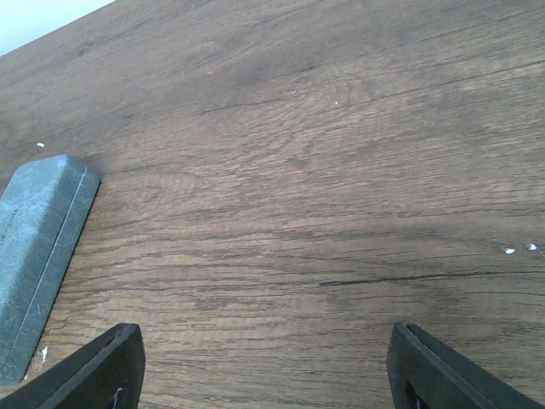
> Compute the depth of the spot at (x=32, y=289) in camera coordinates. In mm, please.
Roughly 239 mm from the viewpoint.
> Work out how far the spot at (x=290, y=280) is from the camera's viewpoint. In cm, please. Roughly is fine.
The camera is 19 cm from the spot at (x=290, y=280).
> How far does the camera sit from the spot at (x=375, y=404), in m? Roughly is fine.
The spot at (x=375, y=404) sits about 0.15 m away.
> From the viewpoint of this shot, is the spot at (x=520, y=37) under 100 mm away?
no
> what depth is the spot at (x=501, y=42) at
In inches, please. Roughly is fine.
Close to 8 in.
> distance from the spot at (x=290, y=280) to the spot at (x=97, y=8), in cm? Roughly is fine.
Approximately 54 cm.
